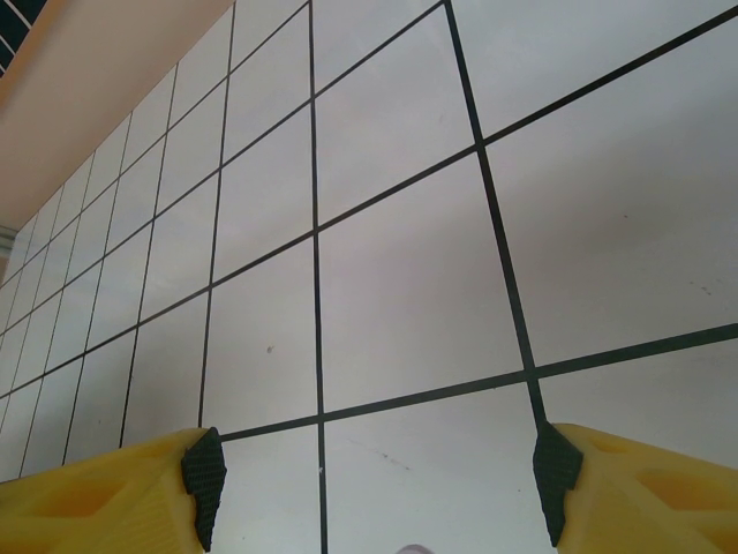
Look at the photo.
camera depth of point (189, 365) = 12 in
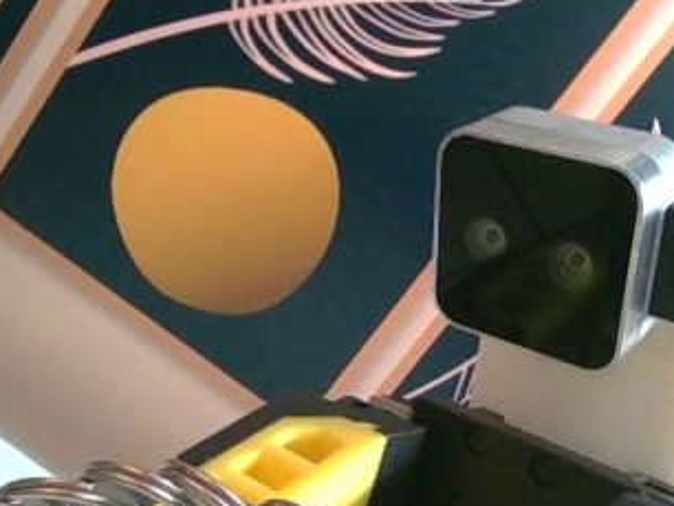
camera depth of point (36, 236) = 28 in
